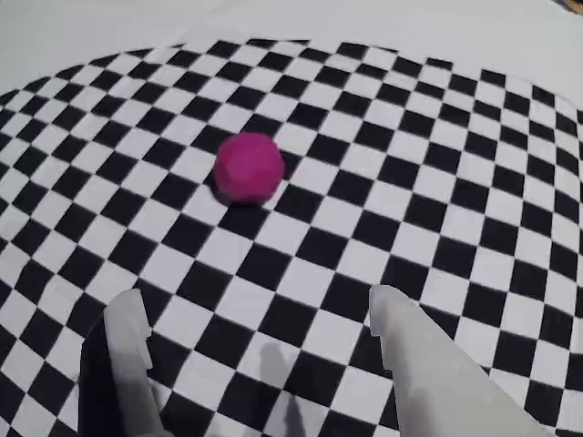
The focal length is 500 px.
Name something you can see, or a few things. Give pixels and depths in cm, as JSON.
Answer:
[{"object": "ball", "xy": [249, 165], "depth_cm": 22.2}]

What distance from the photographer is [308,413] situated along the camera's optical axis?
182 millimetres

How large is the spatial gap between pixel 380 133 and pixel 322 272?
9.7 centimetres

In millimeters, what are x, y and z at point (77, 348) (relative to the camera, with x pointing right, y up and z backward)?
(-110, -59, -188)

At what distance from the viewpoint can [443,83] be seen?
0.319 m

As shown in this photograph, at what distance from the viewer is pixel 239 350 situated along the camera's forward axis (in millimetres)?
197

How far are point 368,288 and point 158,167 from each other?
0.128m

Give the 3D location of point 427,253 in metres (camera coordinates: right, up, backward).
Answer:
(0.047, -0.018, -0.234)

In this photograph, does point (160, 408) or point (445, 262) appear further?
point (445, 262)

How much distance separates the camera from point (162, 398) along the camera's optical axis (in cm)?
18.0

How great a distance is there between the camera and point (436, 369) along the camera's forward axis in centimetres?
8.2

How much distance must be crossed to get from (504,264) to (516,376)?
59 mm

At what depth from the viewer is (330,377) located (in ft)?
0.631

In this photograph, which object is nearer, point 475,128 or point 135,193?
point 135,193

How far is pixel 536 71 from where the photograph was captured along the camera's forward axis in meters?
0.341

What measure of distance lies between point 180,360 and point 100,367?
0.371 feet

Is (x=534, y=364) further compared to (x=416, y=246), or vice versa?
(x=416, y=246)

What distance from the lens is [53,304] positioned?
0.651 ft
